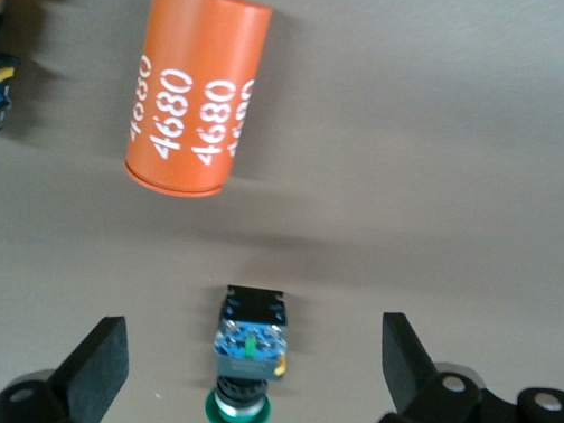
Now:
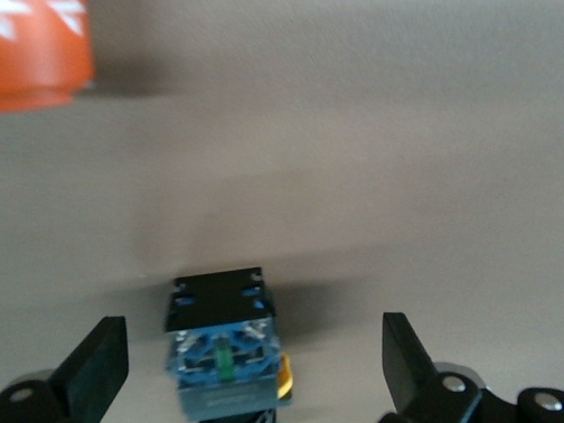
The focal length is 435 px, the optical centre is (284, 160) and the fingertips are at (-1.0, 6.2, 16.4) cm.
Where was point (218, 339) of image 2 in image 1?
[251, 331]
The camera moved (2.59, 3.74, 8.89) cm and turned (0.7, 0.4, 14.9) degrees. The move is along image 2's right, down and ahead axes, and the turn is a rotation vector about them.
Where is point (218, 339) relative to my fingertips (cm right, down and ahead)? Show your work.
Same point in image 1: (251, 331)
Lens distortion: small
With the camera's turn undone = (251, 331) rotated by (-0.7, -0.4, -14.9) degrees = (294, 340)
Disparity in x = 294 - 218 = 76 px
Pixels from centre = 294 - 284 = 10 px
Depth = (focal length * move right - pixels from centre * move ahead) / disparity = (435 * 2.59 - 10 * 8.89) / 76 = (1126.65 - 88.9) / 76 = 1037.75 / 76 = 13.7 cm
Right of the camera = (x - centre x) * depth / focal length = (218 - 284) * 13.7 / 435 = -2.1 cm
Down from the camera = (y - centre y) * depth / focal length = (339 - 160) * 13.7 / 435 = 5.6 cm
Offset = (right, down, depth) - fingertips = (-2.1, 5.6, 13.7) - (-1.0, 6.2, 16.4) = (-1.1, -0.6, -2.7) cm
Between the fingers? maybe
